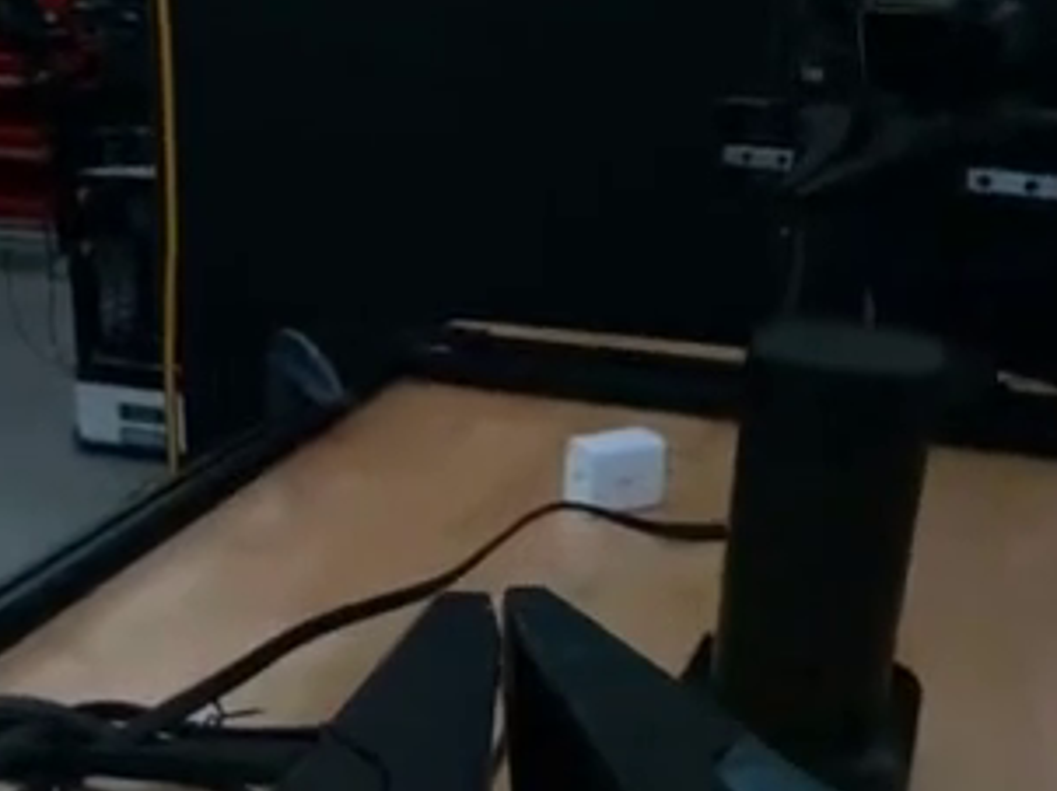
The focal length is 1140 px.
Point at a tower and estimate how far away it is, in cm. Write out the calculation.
Location: (813, 547)
Opposite edges: (725, 557), (907, 573)
Size in pixels = √((907 - 725)² + (573 - 557)²) = 183 px
Physical size ≈ 5.6 cm
Depth = focal length × physical size / size in pixels = 1140 × 5.6 / 183 = 34.9 cm
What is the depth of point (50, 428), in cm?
332.7
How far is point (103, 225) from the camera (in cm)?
291.4
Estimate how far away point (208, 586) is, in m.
0.54
